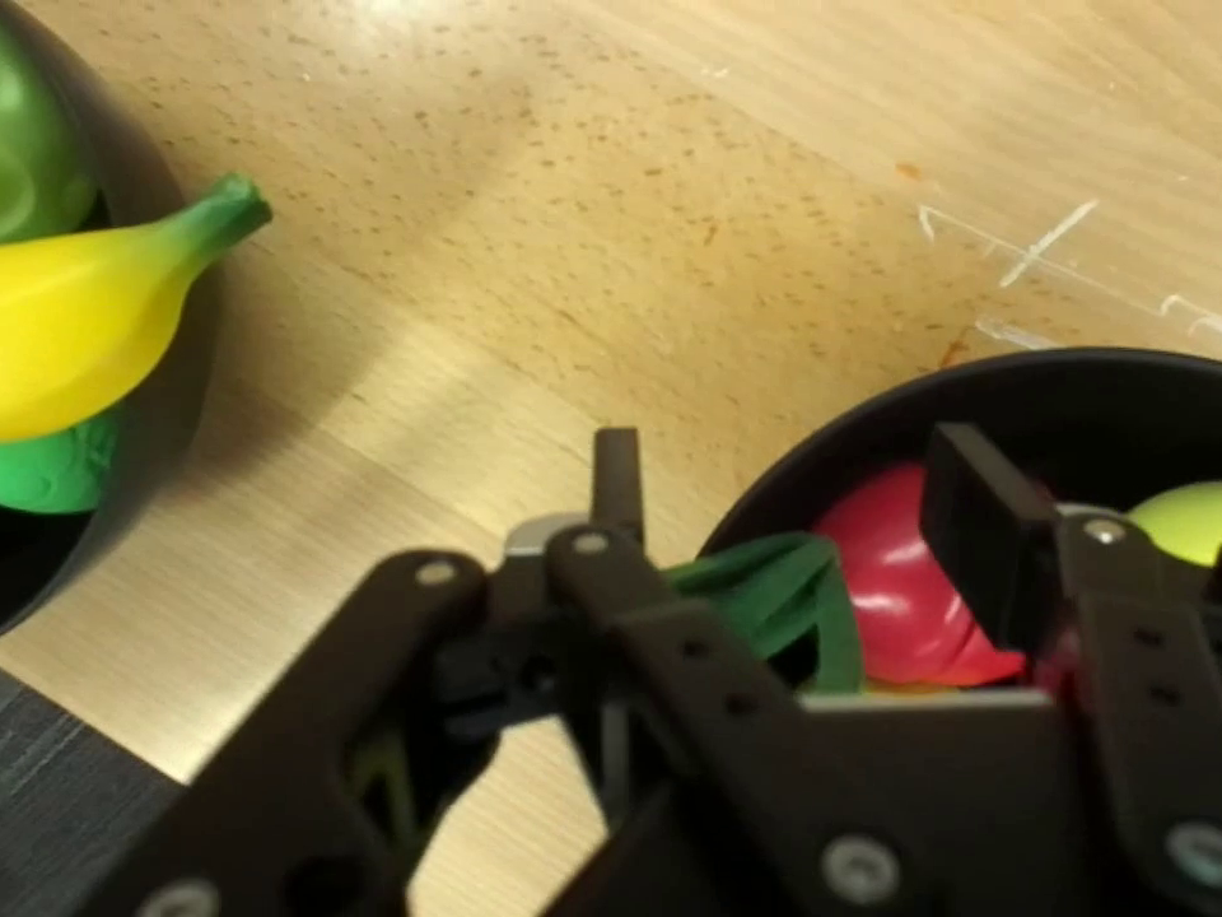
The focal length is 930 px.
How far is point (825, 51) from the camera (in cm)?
22.7
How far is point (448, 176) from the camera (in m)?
0.247
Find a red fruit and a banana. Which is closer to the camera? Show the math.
Red fruit: at (923, 638), depth: about 19.3 cm
Banana: at (1, 339), depth: about 17.2 cm
Compare the depths: 17.2 < 19.3
Closer: banana
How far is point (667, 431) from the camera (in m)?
0.241
